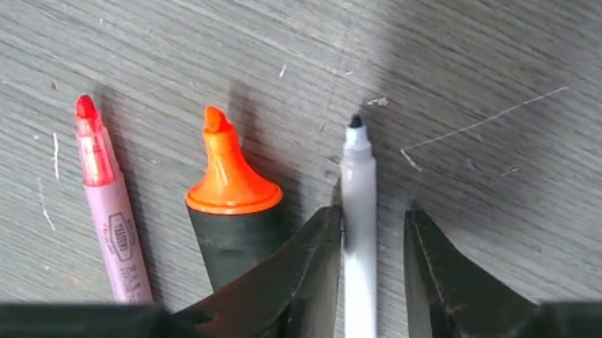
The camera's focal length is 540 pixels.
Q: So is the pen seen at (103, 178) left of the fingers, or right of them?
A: left
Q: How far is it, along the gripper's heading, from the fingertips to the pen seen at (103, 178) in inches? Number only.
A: 0.4
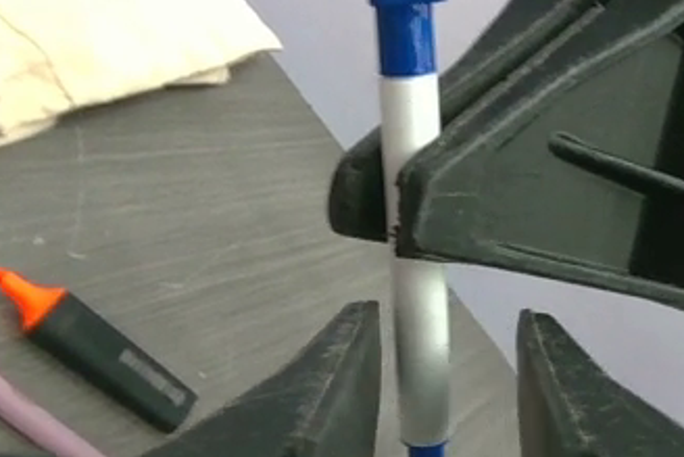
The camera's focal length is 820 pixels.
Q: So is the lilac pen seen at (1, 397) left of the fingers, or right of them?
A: left
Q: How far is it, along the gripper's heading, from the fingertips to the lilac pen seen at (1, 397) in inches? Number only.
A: 2.4
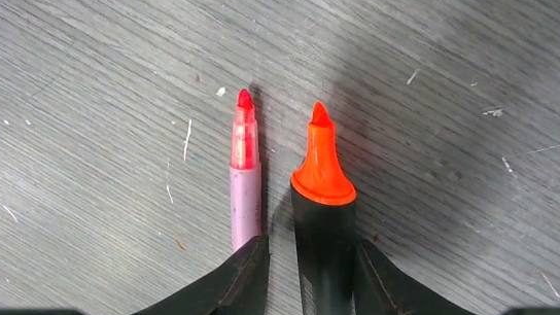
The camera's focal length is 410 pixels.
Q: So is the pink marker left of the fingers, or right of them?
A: left
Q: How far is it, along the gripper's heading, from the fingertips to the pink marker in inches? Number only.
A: 0.6
